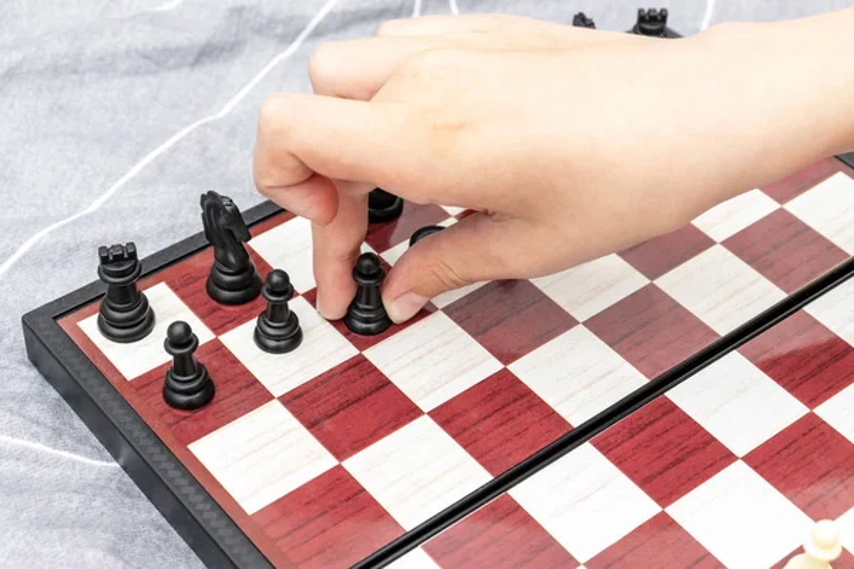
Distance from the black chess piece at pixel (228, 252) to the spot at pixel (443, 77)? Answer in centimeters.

9.7 cm

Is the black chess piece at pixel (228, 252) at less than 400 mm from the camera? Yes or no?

No

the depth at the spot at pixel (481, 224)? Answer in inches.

About 23.1 in from the camera.

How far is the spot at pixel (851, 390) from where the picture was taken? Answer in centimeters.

That's 60.4 cm.

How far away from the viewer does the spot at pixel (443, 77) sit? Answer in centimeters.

It's about 56.6 cm away.

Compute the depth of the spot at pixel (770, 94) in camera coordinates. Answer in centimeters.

Roughly 57.2 cm.

